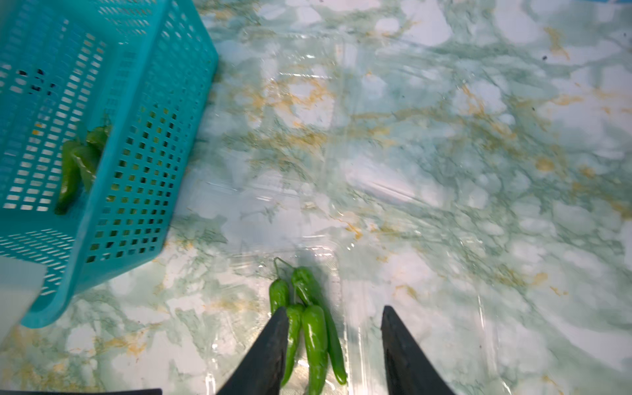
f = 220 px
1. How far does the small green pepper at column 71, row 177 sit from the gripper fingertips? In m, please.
0.412 metres
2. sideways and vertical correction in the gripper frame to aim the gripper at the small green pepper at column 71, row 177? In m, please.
left 0.352 metres and down 0.028 metres
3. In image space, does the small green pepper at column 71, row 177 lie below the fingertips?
no
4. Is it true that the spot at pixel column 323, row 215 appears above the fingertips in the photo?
yes
